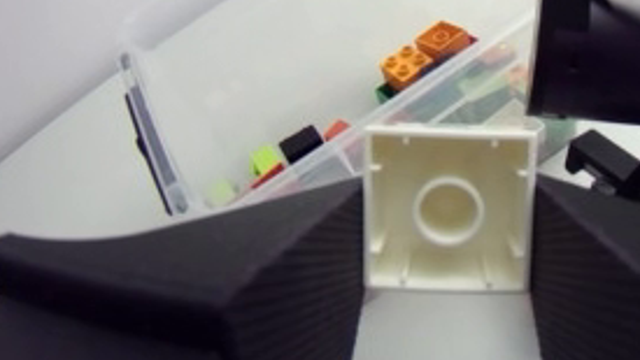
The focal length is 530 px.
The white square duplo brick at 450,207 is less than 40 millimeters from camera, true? no
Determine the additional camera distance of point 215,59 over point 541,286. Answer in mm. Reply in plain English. 260 millimeters more distance.
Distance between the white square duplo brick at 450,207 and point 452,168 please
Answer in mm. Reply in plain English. That's roughly 8 millimeters.
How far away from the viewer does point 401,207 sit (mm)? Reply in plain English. Somewhere near 101 millimeters.
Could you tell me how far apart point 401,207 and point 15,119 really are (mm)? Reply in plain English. 611 millimeters
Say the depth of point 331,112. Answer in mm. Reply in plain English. Looks like 425 millimeters.
